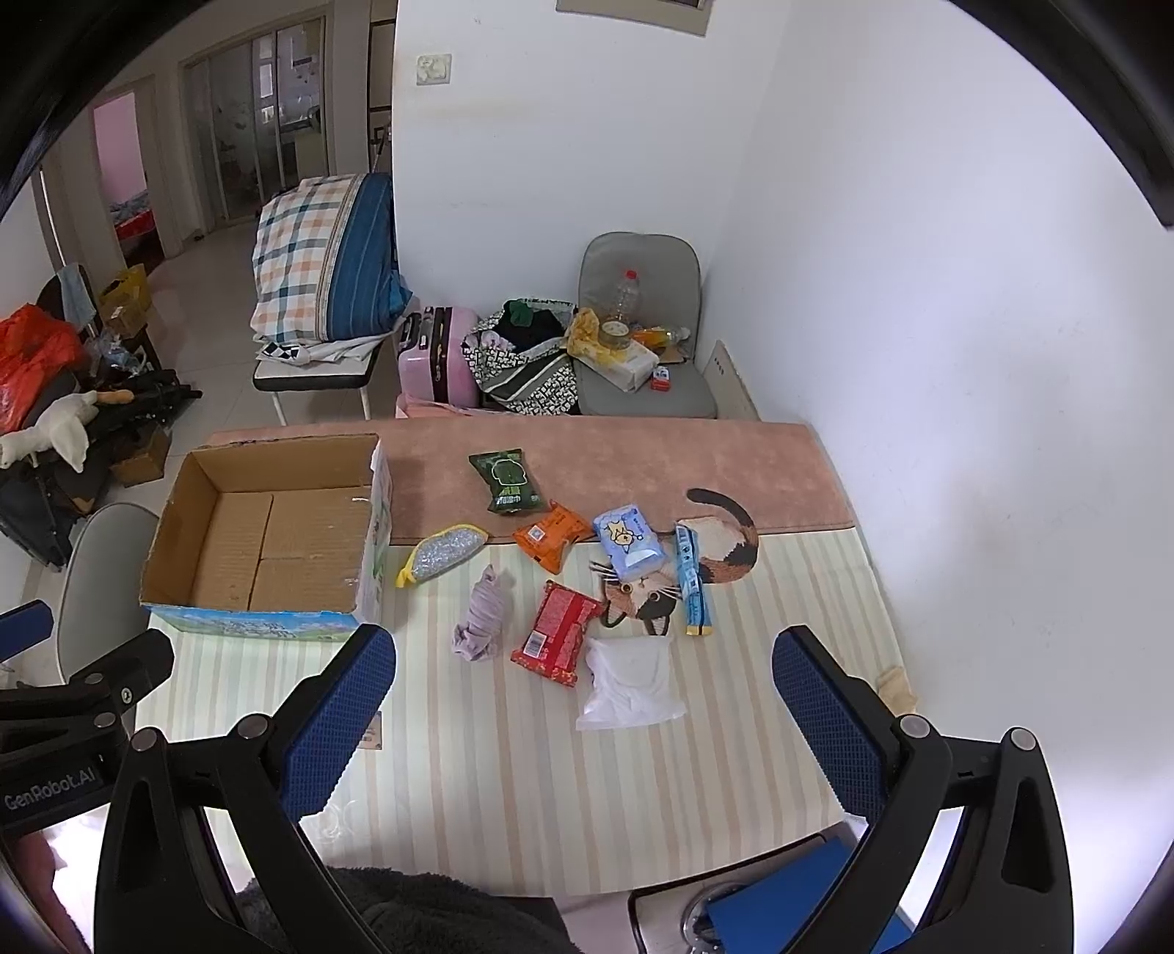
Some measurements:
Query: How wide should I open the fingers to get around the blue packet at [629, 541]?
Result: 3 inches
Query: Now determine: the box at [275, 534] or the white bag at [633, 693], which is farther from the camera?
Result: the box
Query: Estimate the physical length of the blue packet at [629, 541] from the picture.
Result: 4 inches
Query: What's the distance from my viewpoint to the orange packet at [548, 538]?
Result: 23 inches
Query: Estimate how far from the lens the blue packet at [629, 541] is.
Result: 24 inches
